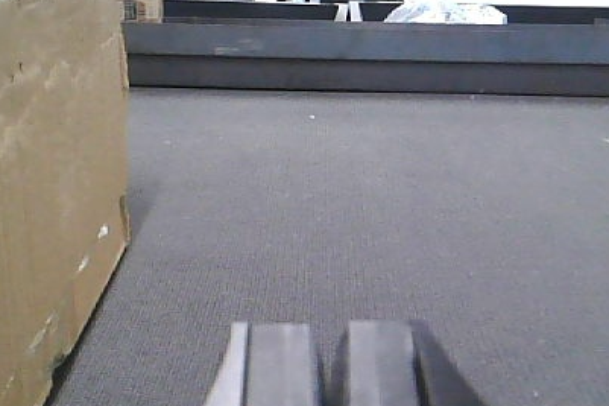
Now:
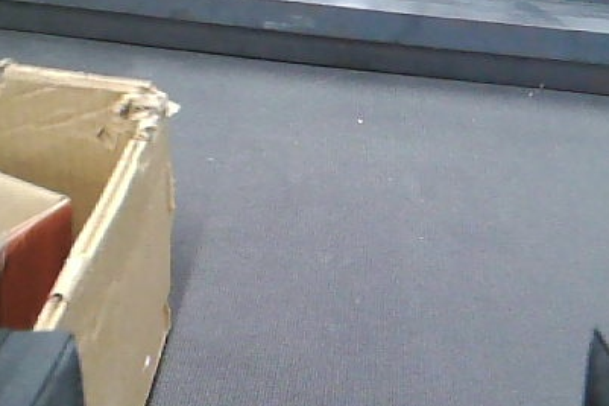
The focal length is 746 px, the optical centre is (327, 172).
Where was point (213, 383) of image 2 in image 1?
[174, 274]
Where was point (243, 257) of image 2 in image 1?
[202, 199]
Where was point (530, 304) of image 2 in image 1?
[490, 213]
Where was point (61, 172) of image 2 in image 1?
hidden
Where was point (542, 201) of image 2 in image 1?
[493, 154]
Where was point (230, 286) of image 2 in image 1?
[189, 216]
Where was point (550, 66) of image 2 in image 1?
[487, 69]
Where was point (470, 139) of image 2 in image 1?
[419, 123]
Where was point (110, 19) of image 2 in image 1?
hidden
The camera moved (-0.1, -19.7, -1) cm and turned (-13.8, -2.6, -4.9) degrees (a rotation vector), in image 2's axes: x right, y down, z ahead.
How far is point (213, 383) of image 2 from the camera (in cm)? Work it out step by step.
Match in image 1: (174, 274)
Lens distortion: small
Without the rotation = (174, 274) rotated by (13.8, 2.6, 4.9) degrees = (209, 82)
Shift in y = 82 - 383 = -301 px
Pixels from centre = 82 - 172 = -90 px
Depth = (focal length × move down - pixels from centre × move ahead) / shift = (746 × (-19.7) - (-90) × (-1)) / (-301) = (-14696.2 - 90) / (-301) = -14786.2 / (-301) = 49.1 cm
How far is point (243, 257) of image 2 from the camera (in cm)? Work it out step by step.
Match in image 1: (202, 199)
Lens distortion: small
Without the rotation = (202, 199) rotated by (13.8, 2.6, 4.9) degrees = (240, 8)
Shift in y = 8 - 257 = -249 px
Pixels from centre = 8 - 172 = -164 px
Depth = (focal length × move down - pixels from centre × move ahead) / shift = (746 × (-19.7) - (-164) × (-1)) / (-249) = (-14696.2 - 164) / (-249) = -14860.2 / (-249) = 59.7 cm
